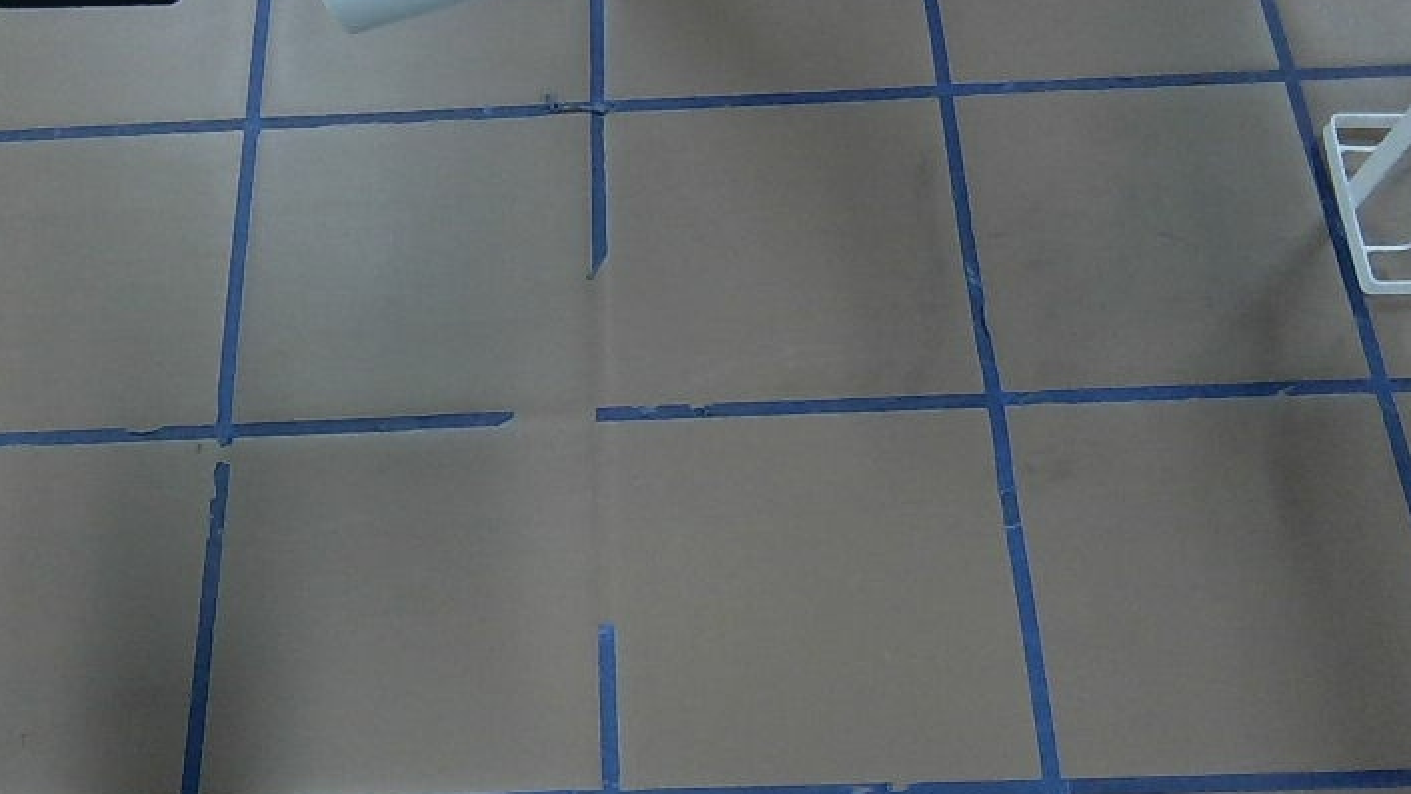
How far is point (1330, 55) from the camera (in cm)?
96.0
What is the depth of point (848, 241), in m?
0.925
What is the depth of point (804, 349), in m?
0.897
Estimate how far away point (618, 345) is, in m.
0.904
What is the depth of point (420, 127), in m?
0.984
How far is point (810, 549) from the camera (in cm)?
83.8
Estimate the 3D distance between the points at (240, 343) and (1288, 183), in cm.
69.9
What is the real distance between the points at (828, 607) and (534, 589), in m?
0.175
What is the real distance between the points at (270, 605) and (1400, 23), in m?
0.862
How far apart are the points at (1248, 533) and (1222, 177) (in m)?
0.255
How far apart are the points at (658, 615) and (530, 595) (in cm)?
7.7
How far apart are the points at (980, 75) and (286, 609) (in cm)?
59.5
